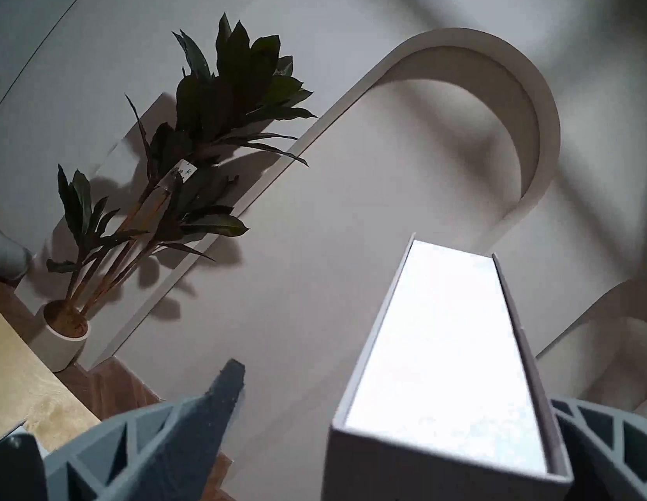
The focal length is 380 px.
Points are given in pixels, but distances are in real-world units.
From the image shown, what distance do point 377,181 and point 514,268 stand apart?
2.208 ft

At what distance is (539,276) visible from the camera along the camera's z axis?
139.0 cm

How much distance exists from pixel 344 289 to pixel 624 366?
1467 millimetres

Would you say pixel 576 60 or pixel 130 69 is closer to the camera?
pixel 576 60

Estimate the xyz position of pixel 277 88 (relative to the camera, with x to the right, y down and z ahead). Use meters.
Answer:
(-0.140, -0.481, 1.145)

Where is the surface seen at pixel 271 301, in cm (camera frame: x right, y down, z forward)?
(-23.8, 22.3, 171.4)

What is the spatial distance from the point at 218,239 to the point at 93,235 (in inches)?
19.71

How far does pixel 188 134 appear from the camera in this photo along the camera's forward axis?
4.276ft

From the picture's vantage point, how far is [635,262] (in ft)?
4.391

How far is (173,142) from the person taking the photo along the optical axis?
4.026 ft

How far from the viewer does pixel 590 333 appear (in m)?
1.580

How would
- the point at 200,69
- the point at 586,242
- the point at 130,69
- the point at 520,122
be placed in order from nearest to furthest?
the point at 200,69, the point at 586,242, the point at 520,122, the point at 130,69

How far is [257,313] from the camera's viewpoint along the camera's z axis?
1.727m

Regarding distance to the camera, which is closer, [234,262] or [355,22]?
[355,22]

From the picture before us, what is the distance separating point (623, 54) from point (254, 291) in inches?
72.15

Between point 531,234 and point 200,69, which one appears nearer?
point 200,69

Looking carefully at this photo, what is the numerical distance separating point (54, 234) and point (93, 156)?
0.376 meters

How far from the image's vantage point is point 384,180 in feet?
5.250

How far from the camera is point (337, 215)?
163.8 cm

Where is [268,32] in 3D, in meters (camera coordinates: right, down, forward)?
(-0.212, -0.797, 1.391)

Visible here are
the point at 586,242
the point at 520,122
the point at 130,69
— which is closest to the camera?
the point at 586,242

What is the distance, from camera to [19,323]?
1533 millimetres

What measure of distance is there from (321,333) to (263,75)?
1067 millimetres
